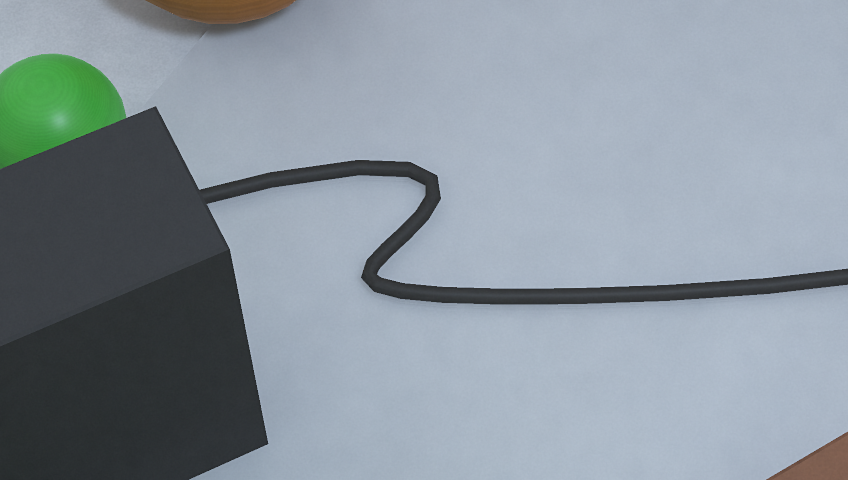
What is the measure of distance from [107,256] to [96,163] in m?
0.024

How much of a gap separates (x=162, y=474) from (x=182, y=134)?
0.357 feet

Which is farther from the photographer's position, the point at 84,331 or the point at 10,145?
the point at 10,145

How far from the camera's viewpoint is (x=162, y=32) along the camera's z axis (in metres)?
0.582

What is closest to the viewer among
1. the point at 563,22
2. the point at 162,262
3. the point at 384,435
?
the point at 162,262

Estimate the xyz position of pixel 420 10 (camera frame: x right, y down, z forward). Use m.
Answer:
(-0.001, -0.067, 0.583)

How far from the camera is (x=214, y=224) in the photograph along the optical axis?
43.0cm

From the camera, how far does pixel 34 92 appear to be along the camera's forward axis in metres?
0.522

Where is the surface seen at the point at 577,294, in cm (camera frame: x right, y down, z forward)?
(4.1, 1.4, 52.9)

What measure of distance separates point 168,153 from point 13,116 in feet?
0.319

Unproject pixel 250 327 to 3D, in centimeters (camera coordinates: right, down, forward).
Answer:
(-4.6, 2.3, 53.0)

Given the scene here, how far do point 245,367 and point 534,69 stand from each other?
5.74 inches

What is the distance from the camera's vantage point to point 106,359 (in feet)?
1.445

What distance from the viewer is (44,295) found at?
42.1cm

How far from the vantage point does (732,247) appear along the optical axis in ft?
1.772

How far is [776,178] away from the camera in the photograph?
551 mm

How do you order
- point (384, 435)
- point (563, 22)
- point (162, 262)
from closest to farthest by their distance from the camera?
point (162, 262)
point (384, 435)
point (563, 22)

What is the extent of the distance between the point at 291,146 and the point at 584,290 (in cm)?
9.4

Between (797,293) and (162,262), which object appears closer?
(162,262)

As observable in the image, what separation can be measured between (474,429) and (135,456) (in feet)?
0.289

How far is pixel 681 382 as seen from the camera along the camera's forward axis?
520 mm

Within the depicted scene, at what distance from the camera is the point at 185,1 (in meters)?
0.547

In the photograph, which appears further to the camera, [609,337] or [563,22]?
[563,22]
